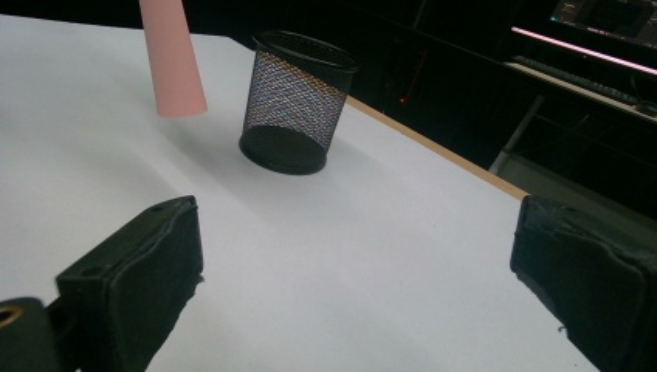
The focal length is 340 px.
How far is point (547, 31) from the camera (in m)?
1.34
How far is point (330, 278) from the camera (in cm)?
20.6
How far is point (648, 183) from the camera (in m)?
1.34
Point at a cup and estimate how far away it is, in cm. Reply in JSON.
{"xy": [304, 70], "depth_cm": 24.6}
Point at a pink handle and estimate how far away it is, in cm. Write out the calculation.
Pixel: (174, 68)
Endpoints: (149, 60), (193, 53)
Size in pixels = √((193 − 149)² + (60 − 53)²) = 45 px
Real size ≈ 2.6 cm
Distance from the camera = focal length × real size / size in pixels = 340 × 2.6 / 45 = 19.6 cm
